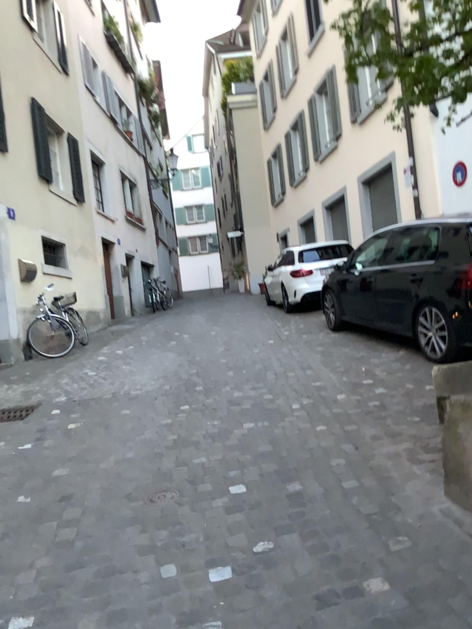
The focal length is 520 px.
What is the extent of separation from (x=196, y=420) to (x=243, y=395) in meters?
0.62

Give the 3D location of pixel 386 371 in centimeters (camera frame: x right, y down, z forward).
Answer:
(130, 55, 449)

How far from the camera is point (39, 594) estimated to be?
2066mm

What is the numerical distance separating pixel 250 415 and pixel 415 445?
1.31 metres

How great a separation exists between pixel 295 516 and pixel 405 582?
616 mm

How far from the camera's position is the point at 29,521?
2.66 m

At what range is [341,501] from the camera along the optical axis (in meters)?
2.44

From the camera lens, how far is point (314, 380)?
4.56 metres

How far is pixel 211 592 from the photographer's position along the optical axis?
194 cm

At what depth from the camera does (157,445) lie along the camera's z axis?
3510mm

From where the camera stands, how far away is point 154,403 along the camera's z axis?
452 cm

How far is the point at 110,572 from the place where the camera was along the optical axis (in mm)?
2148

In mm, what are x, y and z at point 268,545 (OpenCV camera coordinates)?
(138, 993, 2178)

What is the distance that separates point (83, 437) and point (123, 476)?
873 mm

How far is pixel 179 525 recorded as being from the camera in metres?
2.42

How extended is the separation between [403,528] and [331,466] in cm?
68

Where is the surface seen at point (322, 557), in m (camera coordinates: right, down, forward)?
(0.34, 0.99, 2.06)
